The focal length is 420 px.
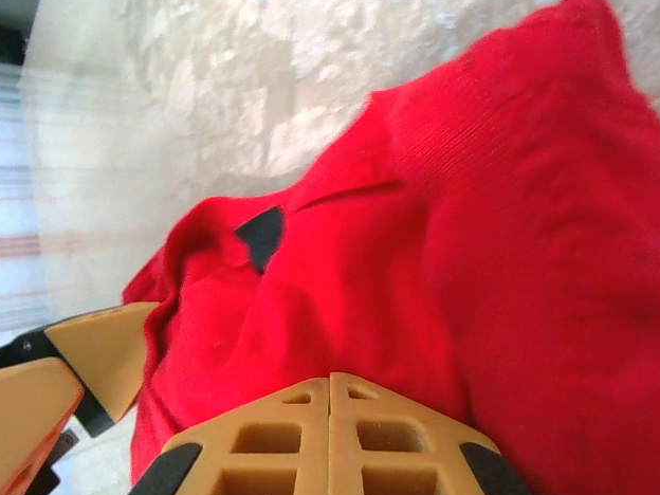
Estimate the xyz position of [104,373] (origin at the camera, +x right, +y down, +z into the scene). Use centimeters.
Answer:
(-11.1, 6.2, 20.2)

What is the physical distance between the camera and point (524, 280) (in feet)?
0.226

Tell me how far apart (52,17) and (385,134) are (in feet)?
1.471

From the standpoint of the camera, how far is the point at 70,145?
0.387 meters

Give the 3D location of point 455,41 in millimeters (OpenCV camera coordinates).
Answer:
(29, -47, 94)

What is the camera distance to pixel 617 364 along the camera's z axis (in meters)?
0.062

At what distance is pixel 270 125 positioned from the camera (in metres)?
0.150

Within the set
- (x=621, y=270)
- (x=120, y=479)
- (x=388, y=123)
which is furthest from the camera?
(x=120, y=479)

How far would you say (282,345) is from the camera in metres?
0.094

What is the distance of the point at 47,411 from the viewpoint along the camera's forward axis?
0.398 ft

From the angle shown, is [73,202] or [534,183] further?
[73,202]

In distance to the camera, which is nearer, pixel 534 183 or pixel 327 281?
pixel 534 183

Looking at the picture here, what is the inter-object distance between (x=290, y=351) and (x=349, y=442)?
31 millimetres

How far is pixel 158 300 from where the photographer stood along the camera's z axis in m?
0.203

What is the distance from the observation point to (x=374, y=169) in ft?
0.293

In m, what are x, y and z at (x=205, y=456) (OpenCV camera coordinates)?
(-0.018, 0.031, 0.061)

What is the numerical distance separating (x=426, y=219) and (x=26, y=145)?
73.9 centimetres

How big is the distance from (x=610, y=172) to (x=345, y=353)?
0.058 metres

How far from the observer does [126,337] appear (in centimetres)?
20.0

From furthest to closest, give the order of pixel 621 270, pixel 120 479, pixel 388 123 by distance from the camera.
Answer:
pixel 120 479
pixel 388 123
pixel 621 270

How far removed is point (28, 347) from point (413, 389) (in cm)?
20.4
